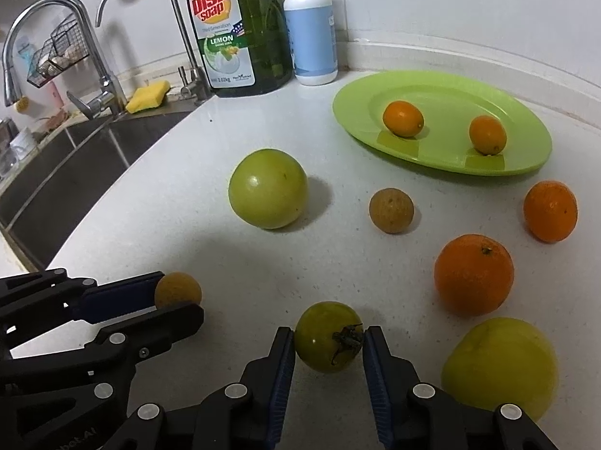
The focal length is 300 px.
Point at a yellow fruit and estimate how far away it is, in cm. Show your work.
Position in the image: (392, 209)
Edges: (372, 197), (410, 223)
Size in pixels = sqrt((410 - 372)^2 + (223 - 197)^2) = 46 px
Real size: about 2.7 cm
Depth = focal length * real size / size in pixels = 300 * 2.7 / 46 = 17.6 cm
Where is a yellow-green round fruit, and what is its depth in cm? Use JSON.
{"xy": [269, 183], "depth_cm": 16.1}
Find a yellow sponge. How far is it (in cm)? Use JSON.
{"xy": [149, 96], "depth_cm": 43.0}
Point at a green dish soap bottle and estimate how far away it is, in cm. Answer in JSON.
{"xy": [253, 18], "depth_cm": 26.2}
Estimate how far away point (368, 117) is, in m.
0.254
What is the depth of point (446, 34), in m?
0.299
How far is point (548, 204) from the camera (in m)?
0.147
